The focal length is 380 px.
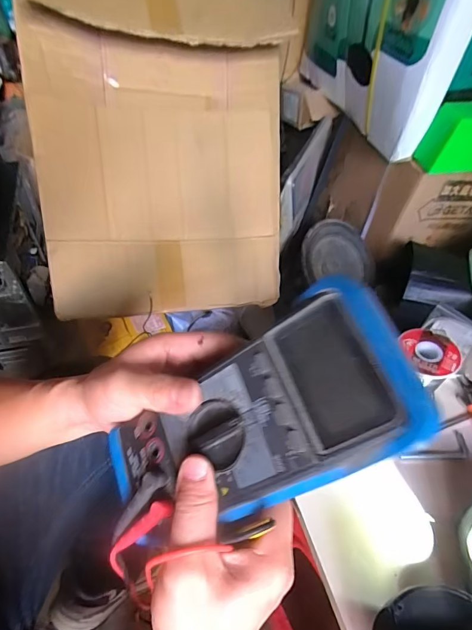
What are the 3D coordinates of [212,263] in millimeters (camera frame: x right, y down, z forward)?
(-47, -76, 689)

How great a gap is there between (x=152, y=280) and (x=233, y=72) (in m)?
0.360

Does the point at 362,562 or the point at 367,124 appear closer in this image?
the point at 362,562

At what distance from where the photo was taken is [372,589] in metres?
0.302

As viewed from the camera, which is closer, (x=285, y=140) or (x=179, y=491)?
(x=179, y=491)

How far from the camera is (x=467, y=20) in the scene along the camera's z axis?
0.711 m

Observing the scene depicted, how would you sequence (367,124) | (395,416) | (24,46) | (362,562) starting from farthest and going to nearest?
(367,124)
(24,46)
(362,562)
(395,416)

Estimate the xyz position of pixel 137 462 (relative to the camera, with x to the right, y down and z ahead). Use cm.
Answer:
(-6.9, 10.3, 23.6)

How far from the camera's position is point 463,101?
0.793 meters

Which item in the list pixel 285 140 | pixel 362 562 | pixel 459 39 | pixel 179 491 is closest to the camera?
pixel 179 491

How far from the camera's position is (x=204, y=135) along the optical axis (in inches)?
27.23

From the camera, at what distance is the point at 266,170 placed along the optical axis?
2.391ft

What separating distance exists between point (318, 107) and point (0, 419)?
100.2cm

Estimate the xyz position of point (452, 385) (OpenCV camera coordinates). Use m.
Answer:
(0.247, 0.090, 0.455)

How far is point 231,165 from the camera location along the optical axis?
714 millimetres

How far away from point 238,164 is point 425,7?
1.150ft

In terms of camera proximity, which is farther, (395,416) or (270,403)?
(270,403)

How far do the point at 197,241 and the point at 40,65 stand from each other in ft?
1.159

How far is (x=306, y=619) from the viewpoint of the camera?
0.514 meters

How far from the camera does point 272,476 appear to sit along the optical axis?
0.191m

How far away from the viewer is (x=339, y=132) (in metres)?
1.022

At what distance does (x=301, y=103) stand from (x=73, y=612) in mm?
1185

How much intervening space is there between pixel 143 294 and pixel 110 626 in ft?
2.012
